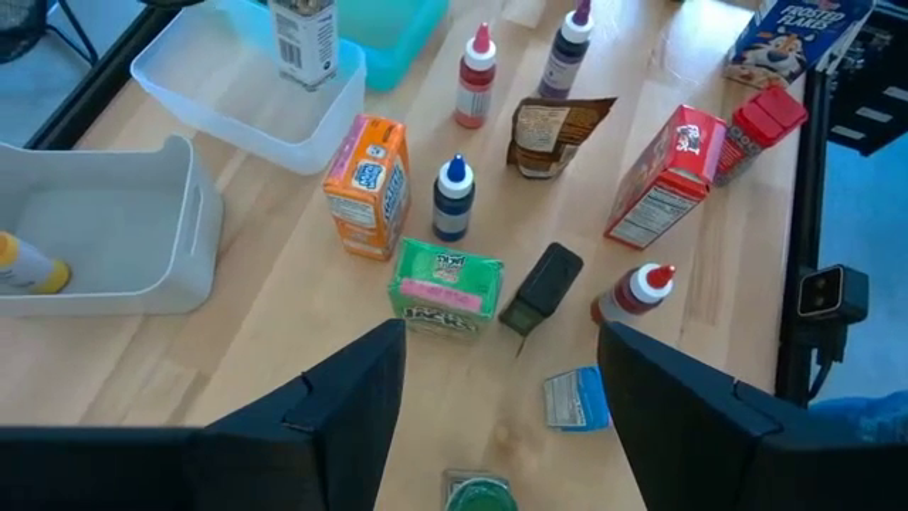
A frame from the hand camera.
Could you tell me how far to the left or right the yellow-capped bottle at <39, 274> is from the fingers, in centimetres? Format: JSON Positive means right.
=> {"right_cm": -35.3}
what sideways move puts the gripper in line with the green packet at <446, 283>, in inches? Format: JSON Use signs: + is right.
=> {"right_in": -0.7}
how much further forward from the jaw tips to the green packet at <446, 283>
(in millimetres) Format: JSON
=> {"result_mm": 180}
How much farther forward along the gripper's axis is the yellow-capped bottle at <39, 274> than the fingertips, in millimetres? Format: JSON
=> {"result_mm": 246}
